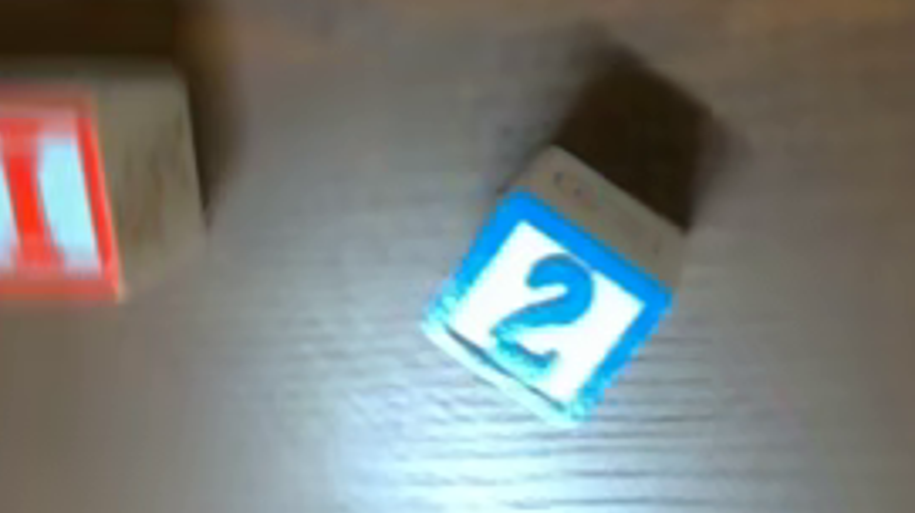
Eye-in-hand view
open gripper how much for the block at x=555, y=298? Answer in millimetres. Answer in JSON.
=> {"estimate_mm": 29}
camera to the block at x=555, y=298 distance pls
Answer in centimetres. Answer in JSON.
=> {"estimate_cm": 16.4}
